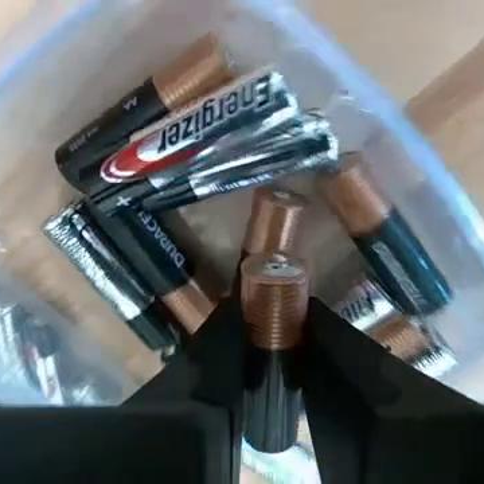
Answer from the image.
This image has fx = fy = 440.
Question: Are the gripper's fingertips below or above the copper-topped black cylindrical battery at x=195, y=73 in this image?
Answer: Below.

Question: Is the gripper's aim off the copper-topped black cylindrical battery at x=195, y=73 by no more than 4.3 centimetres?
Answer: No.

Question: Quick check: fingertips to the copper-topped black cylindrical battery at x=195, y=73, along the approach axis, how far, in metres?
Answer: Roughly 0.018 metres.

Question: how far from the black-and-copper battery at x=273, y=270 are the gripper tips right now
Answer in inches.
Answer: Roughly 1.0 inches.

